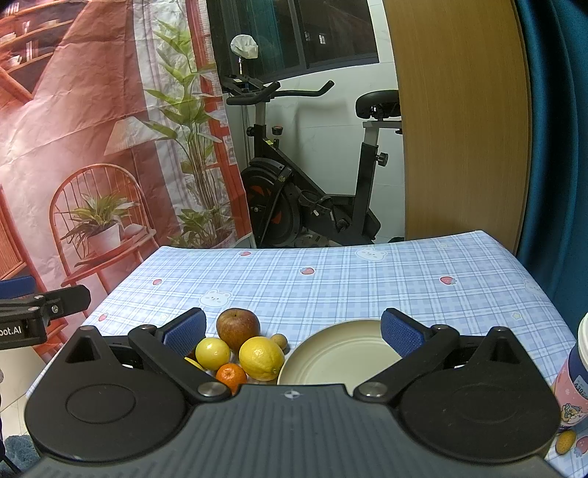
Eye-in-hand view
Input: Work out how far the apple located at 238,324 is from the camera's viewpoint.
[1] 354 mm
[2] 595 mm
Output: 1
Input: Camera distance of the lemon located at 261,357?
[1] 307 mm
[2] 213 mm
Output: 1
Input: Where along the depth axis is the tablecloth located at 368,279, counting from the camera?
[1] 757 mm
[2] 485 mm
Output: 2
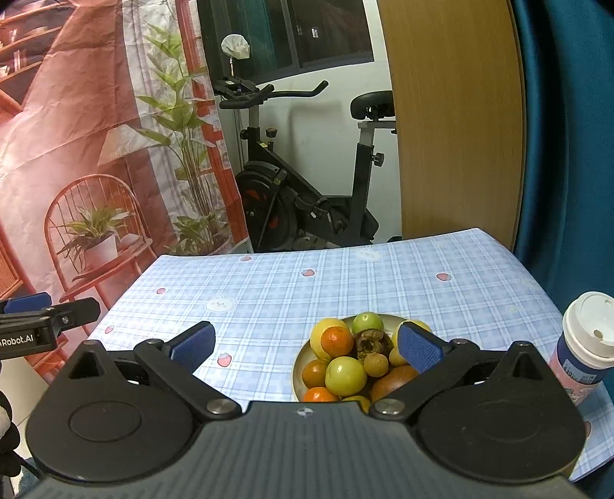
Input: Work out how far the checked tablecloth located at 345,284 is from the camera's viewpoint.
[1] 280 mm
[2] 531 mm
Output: 2
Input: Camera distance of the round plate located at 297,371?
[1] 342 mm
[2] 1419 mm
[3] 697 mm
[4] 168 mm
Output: 1
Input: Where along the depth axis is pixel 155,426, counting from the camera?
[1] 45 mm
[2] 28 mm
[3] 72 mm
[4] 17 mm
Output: 1
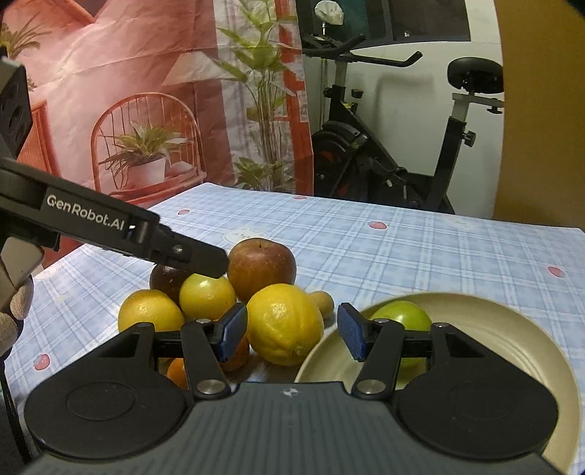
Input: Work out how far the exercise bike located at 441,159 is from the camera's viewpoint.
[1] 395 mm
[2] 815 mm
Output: 2
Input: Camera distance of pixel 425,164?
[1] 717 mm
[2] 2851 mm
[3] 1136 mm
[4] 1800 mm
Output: 3
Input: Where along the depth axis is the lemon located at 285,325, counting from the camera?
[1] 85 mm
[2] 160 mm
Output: 2
